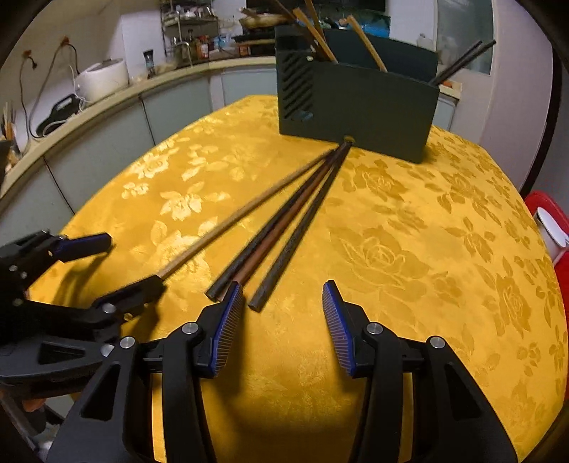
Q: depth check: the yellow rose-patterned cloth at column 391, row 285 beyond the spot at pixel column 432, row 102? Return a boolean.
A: False
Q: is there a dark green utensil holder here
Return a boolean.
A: True
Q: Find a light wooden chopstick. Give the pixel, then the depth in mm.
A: column 227, row 223, 170 mm
